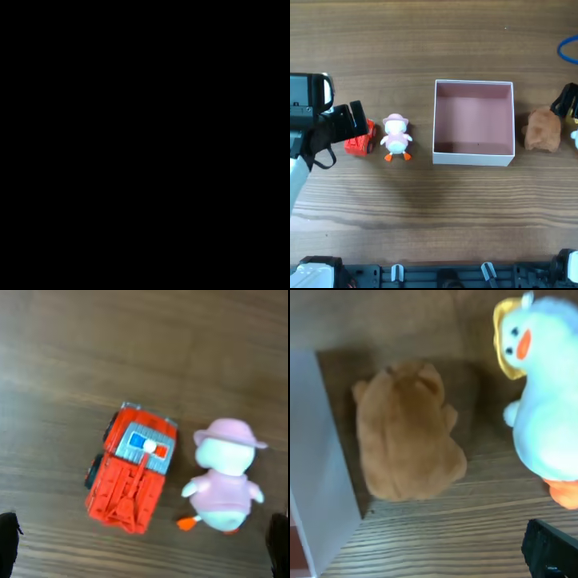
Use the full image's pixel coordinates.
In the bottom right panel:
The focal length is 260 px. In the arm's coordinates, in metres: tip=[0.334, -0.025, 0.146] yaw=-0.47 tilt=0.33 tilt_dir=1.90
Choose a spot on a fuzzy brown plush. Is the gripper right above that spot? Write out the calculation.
Fuzzy brown plush: at (408, 434)
Where the gripper would land: (433, 458)
Error right in the image ≈ -0.015 m
Error up in the image ≈ 0.019 m
Image right, in the arm's axes = (cos(yaw), sin(yaw)) = (cos(-0.47), sin(-0.47)) = (0.892, -0.453)
Image up, in the arm's axes = (-sin(yaw), cos(yaw)) = (0.453, 0.892)
Move = error right · image right + error up · image up = -0.015 · (0.892, -0.453) + 0.019 · (0.453, 0.892) = (-0.005, 0.024) m
New position = tip + move = (0.334, -0.025) + (-0.005, 0.024) = (0.329, -0.001) m
Length of the move = √((-0.005)² + 0.024²) = 0.025 m
Lined up (within 0.02 m)? 0.025 ≥ 0.02, so no
